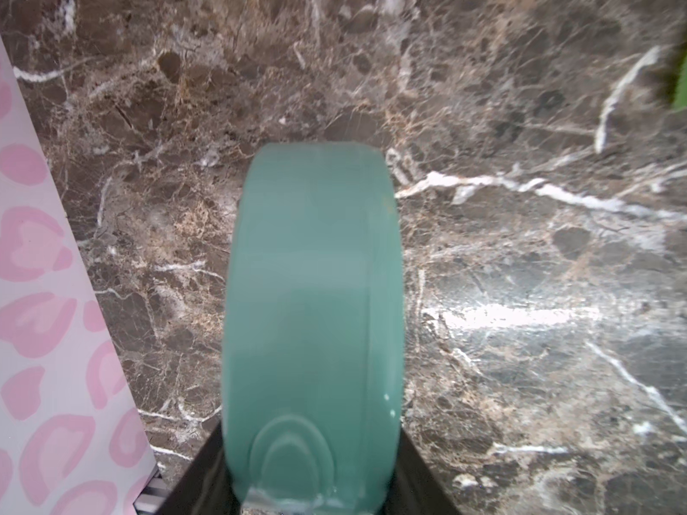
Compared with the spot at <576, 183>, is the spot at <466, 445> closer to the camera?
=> No
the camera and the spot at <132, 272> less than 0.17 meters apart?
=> No
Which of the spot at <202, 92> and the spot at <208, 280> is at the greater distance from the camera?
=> spot at <208, 280>
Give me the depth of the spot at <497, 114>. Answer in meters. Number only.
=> 0.157
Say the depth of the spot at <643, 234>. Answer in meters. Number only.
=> 0.165
